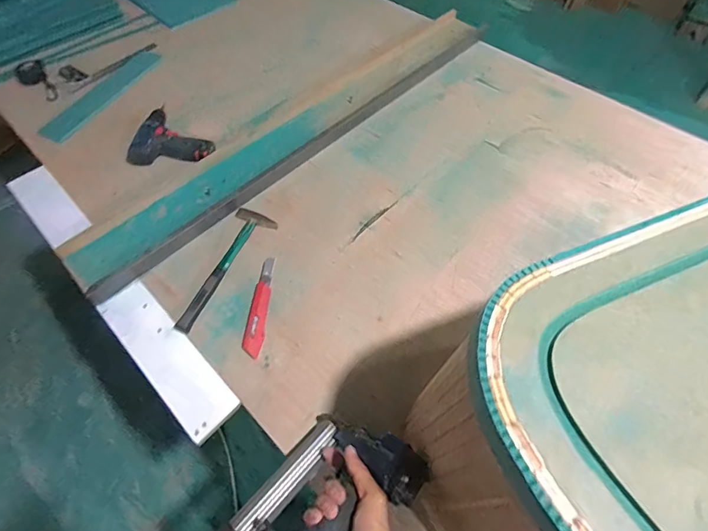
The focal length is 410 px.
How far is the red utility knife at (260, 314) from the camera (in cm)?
74.5
